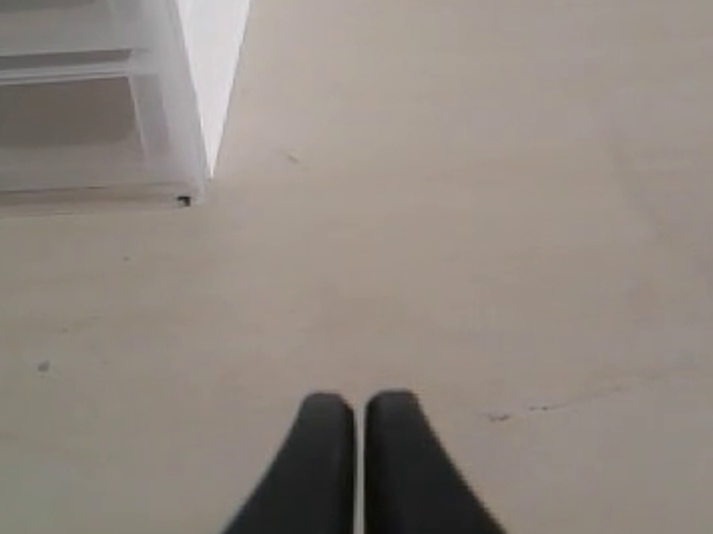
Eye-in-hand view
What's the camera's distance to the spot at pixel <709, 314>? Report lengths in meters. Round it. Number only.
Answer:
0.38
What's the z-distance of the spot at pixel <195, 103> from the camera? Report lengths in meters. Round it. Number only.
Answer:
0.45
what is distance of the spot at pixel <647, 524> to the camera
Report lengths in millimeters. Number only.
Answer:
304
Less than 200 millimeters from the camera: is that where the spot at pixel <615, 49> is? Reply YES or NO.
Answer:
NO
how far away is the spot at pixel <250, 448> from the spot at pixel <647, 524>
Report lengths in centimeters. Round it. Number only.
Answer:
13
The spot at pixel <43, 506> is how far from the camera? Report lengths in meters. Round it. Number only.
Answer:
0.33
